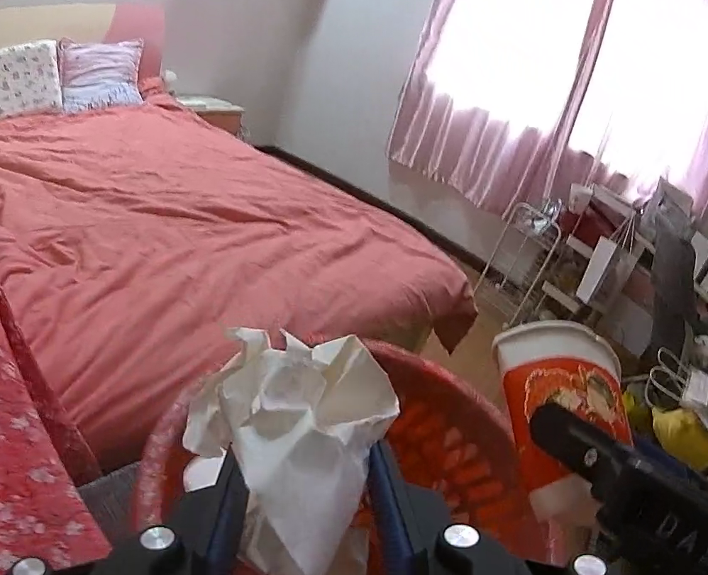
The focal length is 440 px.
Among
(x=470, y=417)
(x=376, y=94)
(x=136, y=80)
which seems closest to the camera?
(x=470, y=417)

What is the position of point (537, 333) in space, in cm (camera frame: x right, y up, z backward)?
(8.2, -1.8, -18.2)

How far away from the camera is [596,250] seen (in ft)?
5.271

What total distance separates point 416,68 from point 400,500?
2.573 metres

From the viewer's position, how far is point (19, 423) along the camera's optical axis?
6.83 inches

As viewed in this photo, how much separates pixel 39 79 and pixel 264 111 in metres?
1.717

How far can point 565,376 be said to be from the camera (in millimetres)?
166

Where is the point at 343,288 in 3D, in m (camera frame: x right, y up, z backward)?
(-0.022, -0.003, -0.878)

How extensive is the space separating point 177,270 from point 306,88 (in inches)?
99.08

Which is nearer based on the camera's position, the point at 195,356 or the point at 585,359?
the point at 585,359

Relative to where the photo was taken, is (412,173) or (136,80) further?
(412,173)

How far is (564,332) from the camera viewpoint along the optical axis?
0.181 m

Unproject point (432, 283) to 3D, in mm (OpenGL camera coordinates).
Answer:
(195, 13, -1077)

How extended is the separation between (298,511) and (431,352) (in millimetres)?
1585

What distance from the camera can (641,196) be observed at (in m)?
1.733

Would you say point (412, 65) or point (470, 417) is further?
point (412, 65)

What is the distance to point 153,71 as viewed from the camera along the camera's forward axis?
6.390 feet

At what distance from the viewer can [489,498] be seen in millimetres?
300

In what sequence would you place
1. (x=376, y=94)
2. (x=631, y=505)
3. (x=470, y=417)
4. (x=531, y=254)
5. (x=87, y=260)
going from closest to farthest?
(x=631, y=505) → (x=470, y=417) → (x=87, y=260) → (x=531, y=254) → (x=376, y=94)

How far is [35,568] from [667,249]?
1.370 metres

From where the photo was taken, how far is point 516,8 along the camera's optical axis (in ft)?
6.113

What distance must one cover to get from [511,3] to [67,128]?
2199 millimetres

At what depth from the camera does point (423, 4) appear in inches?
87.12
